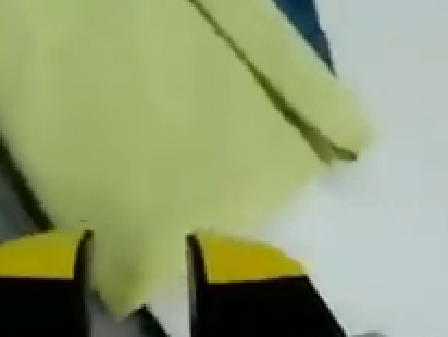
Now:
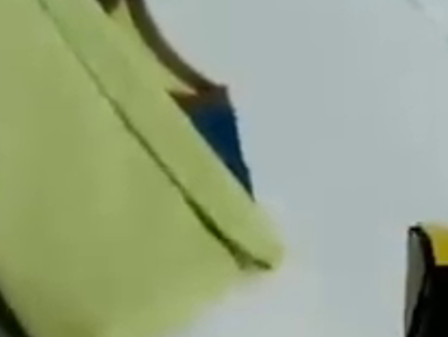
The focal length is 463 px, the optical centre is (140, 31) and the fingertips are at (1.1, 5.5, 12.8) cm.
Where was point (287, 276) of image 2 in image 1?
[378, 163]
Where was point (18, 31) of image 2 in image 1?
out of view
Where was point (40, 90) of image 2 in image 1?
out of view
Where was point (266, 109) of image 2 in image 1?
out of view
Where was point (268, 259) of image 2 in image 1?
[354, 147]
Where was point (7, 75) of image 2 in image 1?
out of view
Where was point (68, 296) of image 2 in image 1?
[119, 201]
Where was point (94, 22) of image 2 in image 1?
out of view
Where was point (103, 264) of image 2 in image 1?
[159, 160]
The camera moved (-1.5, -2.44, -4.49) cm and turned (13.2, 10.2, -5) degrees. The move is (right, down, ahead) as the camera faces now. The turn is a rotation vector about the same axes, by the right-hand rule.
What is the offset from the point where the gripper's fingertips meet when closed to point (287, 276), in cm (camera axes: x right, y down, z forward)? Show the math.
In image 1: (378, 163)
Lens distortion: too large to triangulate
Depth ≈ 27.6 cm
Right of the camera ≈ 10.2 cm
Down from the camera ≈ 17.0 cm
Offset = (right, down, depth) − fingertips = (10.2, 17.0, 27.6) − (1.1, 5.5, 12.8) = (9.1, 11.5, 14.8) cm
Between the fingers? no
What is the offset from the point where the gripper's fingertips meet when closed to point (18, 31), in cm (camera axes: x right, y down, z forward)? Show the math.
In image 1: out of view, so can't triangulate
Depth ≈ 35.7 cm
Right of the camera ≈ -9.6 cm
Down from the camera ≈ 0.0 cm
Offset = (right, down, depth) − fingertips = (-9.6, 0.0, 35.7) − (1.1, 5.5, 12.8) = (-10.7, -5.5, 22.9) cm
Between the fingers? no
